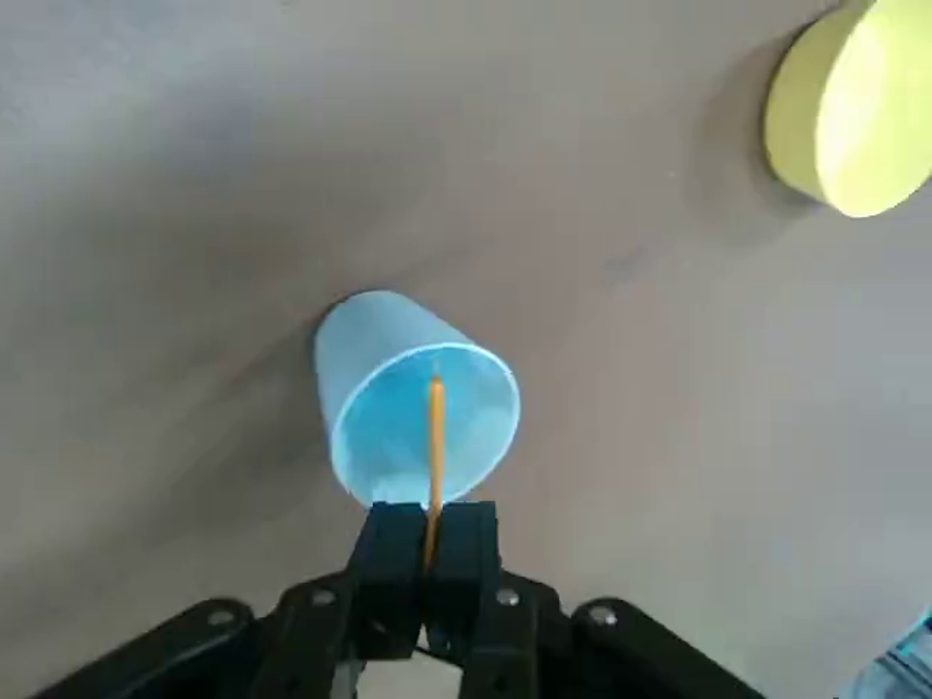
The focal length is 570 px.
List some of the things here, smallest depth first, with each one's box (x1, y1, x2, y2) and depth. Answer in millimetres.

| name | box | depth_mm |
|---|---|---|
| light blue cup | [315, 291, 520, 507] | 193 |
| yellow cup | [765, 0, 932, 217] | 347 |

